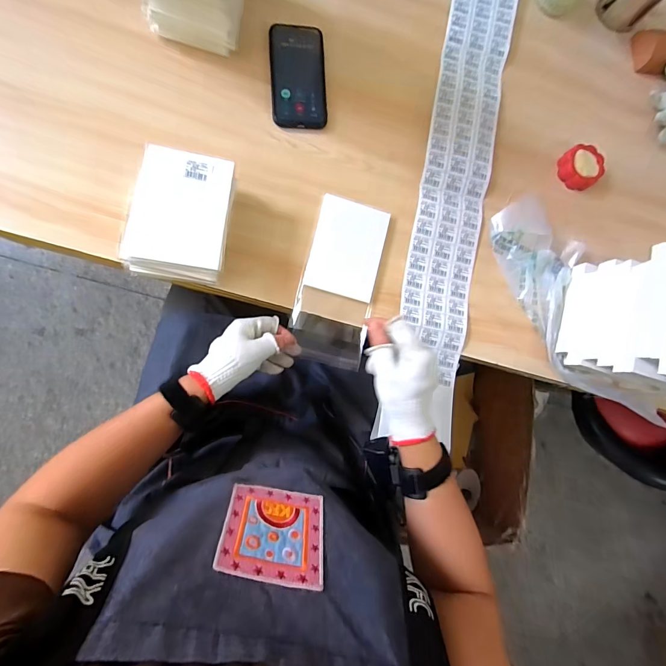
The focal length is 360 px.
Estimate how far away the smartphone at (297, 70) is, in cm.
51.1
